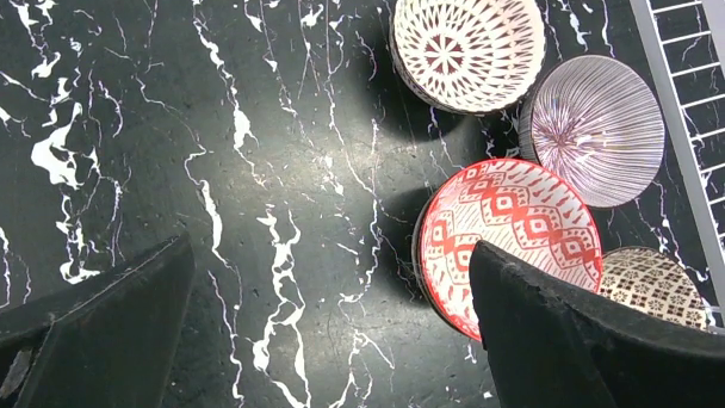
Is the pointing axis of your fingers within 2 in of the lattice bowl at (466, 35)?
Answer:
No.
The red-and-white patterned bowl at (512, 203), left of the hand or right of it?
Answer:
right
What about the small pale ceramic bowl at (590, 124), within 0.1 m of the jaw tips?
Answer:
No.
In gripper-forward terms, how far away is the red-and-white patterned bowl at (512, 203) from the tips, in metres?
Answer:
0.123
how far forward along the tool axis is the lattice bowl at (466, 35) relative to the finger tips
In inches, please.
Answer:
9.5
